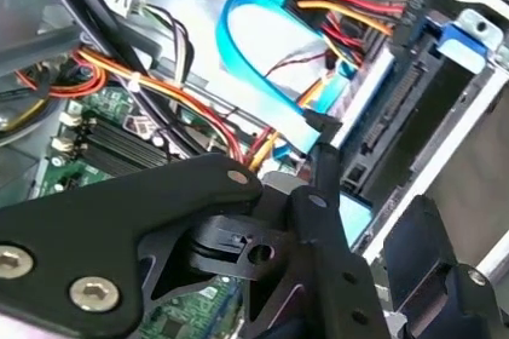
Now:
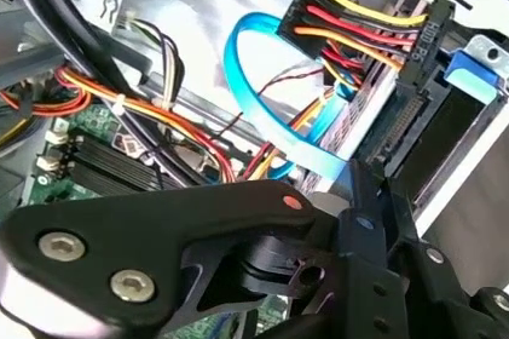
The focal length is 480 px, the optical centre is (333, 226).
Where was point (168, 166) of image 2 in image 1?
[180, 144]
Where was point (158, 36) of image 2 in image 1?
[170, 21]
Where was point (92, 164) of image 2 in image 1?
[104, 145]
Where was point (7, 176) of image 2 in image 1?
[22, 158]
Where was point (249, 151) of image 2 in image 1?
[254, 134]
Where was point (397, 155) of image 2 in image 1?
[394, 123]
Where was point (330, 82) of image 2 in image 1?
[332, 66]
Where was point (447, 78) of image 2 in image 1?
[440, 49]
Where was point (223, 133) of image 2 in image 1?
[229, 116]
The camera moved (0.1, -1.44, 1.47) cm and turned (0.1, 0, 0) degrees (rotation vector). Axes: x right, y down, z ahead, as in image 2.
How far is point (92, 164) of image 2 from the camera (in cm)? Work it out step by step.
Match in image 1: (104, 145)
Lens distortion: small
Corrected for the turn = (104, 145) rotated by (-0.1, 0, 0) degrees = (104, 146)
Shift in y = 146 - 164 = -18 px
Pixels from centre = 146 - 226 = -80 px
Depth = (focal length * move down - pixels from centre * move ahead) / shift = (480 * (-1.44) - (-80) * 1.47) / (-18) = (-691.2 - (-117.6)) / (-18) = -573.6 / (-18) = 31.9 cm
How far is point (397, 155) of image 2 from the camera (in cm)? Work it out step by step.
Match in image 1: (394, 123)
Lens distortion: small
Corrected for the turn = (394, 123) rotated by (-0.1, 0, 0) degrees = (394, 124)
Shift in y = 124 - 155 = -31 px
Pixels from centre = 124 - 226 = -102 px
Depth = (focal length * move down - pixels from centre * move ahead) / shift = (480 * (-1.44) - (-102) * 1.47) / (-31) = (-691.2 - (-149.94)) / (-31) = -541.26 / (-31) = 17.5 cm
